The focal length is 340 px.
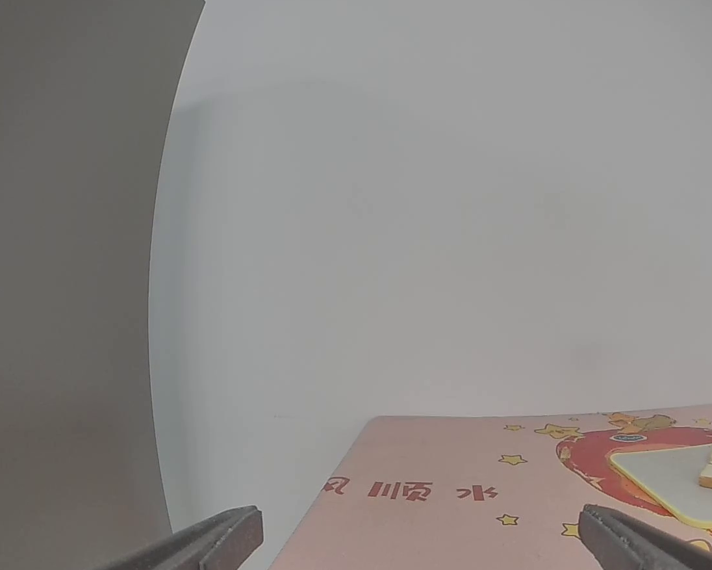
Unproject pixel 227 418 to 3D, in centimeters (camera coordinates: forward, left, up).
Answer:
(70.1, 29.3, -28.4)

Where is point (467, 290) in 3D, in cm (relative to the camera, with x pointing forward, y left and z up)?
(64.9, -21.8, -0.8)

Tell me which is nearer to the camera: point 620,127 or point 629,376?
point 629,376

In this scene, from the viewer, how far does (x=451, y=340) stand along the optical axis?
25.19 inches

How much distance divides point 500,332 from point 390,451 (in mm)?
331

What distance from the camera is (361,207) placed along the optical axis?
0.715m

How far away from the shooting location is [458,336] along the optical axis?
0.638m

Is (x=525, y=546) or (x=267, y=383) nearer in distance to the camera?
(x=525, y=546)

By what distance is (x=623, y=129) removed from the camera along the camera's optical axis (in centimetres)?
63.9

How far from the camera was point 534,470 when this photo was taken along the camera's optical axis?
33.1 cm

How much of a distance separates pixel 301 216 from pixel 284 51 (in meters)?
0.478

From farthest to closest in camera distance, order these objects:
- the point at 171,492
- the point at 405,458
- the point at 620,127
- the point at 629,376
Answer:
the point at 171,492
the point at 620,127
the point at 629,376
the point at 405,458

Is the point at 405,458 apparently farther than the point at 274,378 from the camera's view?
No

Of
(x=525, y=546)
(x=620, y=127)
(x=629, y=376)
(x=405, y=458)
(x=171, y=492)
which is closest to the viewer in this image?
(x=525, y=546)

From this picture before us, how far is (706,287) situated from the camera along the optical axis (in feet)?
1.785

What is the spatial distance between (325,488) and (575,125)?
0.867 meters

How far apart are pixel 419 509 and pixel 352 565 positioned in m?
0.101

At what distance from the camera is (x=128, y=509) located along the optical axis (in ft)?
1.435

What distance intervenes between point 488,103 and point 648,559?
2.779 feet

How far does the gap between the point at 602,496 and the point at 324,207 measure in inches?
27.09

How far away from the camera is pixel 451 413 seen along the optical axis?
0.617 meters

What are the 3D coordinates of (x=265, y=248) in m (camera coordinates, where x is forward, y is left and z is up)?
(0.740, 0.195, 0.080)

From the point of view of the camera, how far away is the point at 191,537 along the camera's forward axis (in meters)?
0.067
